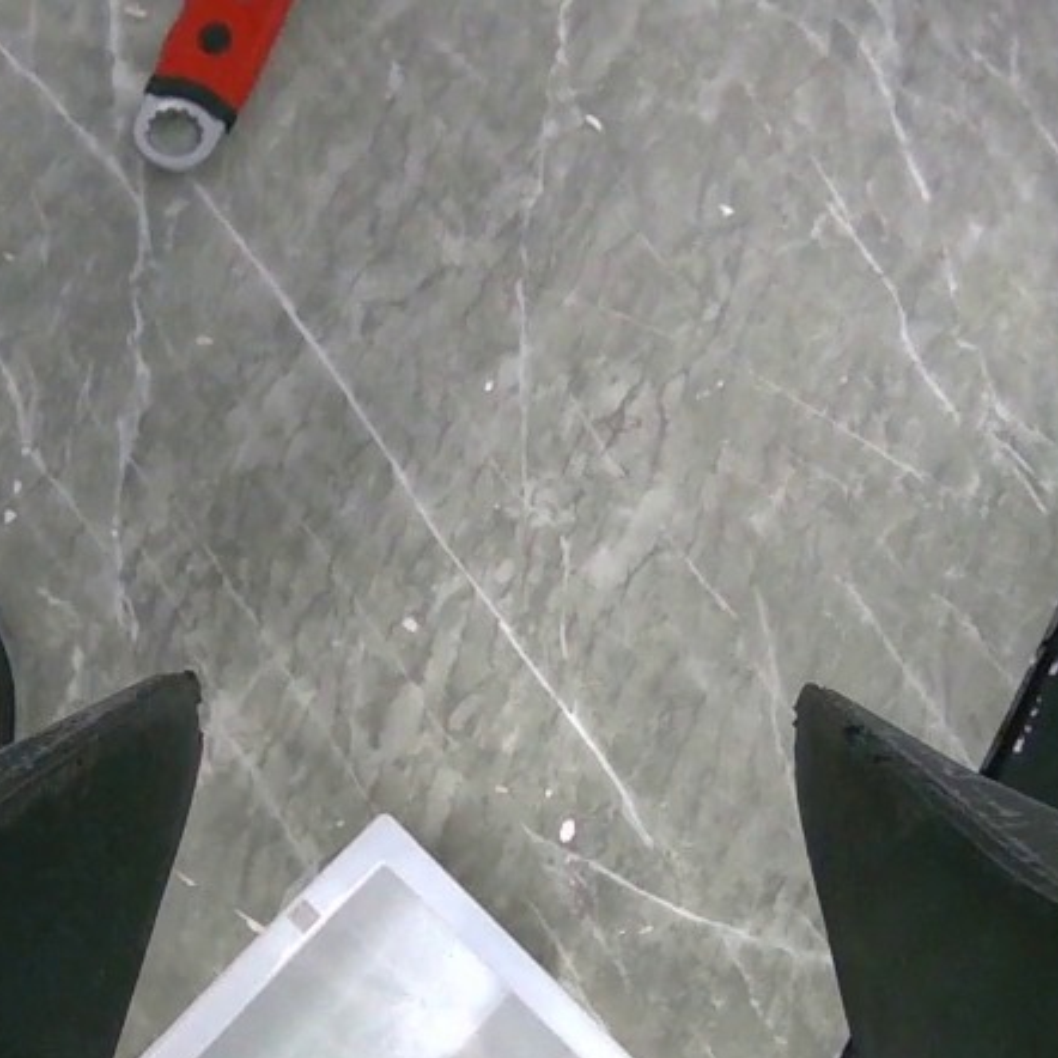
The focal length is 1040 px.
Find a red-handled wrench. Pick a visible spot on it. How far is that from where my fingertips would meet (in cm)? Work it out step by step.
Where the fingertips would meet: pixel (493, 702), depth ~ 14.9 cm
Red-handled wrench: pixel (204, 58), depth ~ 39.0 cm
Forward = object depth - fingertip depth = 39.0 - 14.9 = 24.1 cm
Right of the fingertips ~ -12.0 cm
Down from the fingertips ~ -21.6 cm
Straight-line distance = sqrt(forward**2 + right**2 + down**2) = sqrt(24.1**2 + (-12.0)**2 + (-21.6)**2) = 34.5 cm
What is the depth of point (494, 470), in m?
0.400
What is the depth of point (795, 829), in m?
0.398
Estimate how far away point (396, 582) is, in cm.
38.4
